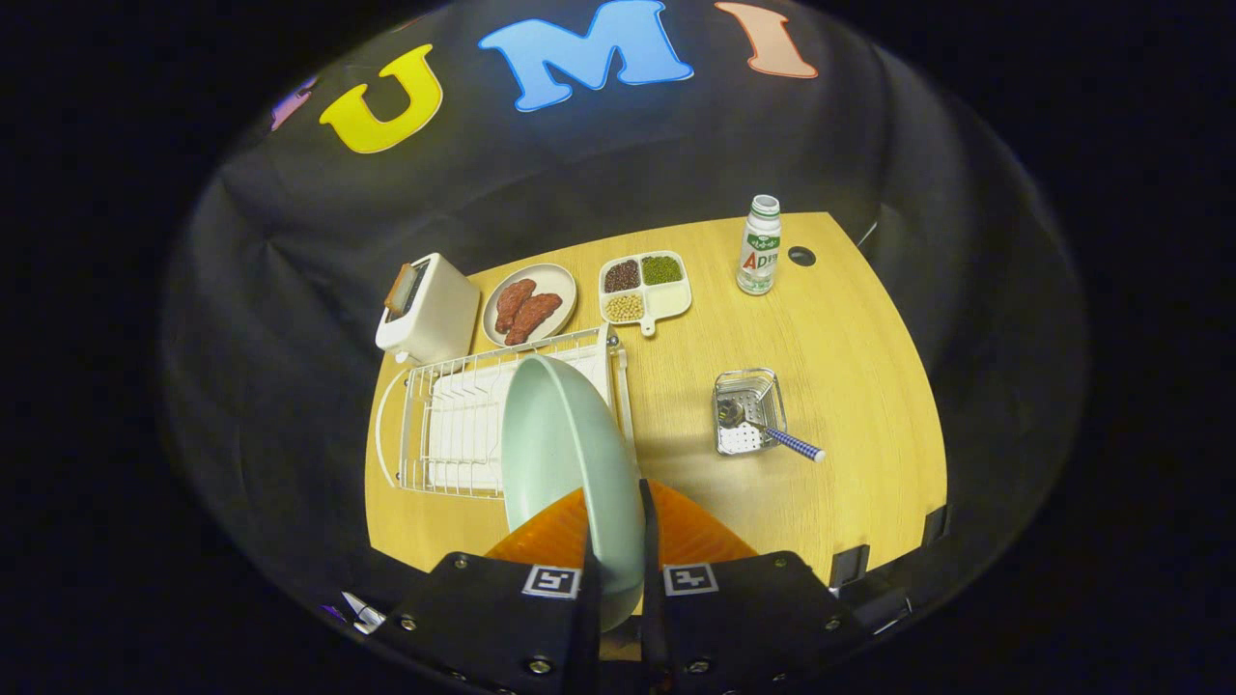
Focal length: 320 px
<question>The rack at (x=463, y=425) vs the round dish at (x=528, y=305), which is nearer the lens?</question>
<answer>the rack</answer>
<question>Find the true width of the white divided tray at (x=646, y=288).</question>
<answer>15.9 cm</answer>
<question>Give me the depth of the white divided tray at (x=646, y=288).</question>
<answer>53.1 cm</answer>
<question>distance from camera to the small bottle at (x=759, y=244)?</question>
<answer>38.1 cm</answer>
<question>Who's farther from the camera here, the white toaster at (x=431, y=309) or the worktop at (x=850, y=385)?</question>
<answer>the white toaster</answer>
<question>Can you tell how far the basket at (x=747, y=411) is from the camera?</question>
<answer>39.8 cm</answer>
